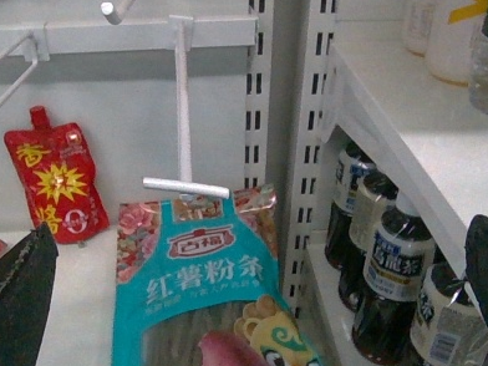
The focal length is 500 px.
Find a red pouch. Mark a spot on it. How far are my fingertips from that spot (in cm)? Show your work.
Where the fingertips would meet: pixel (256, 250), depth ≈ 10.0 cm
Red pouch: pixel (54, 162), depth ≈ 58.9 cm
Forward = object depth − fingertip depth = 58.9 − 10.0 = 48.9 cm
Right of the fingertips ≈ -19.5 cm
Down from the fingertips ≈ 0.7 cm
Total distance = √(forward² + right² + down²) = √(48.9² + (-19.5)² + 0.7²) = 52.6 cm
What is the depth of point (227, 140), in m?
0.617
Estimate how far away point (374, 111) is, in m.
0.421
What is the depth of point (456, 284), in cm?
39.1
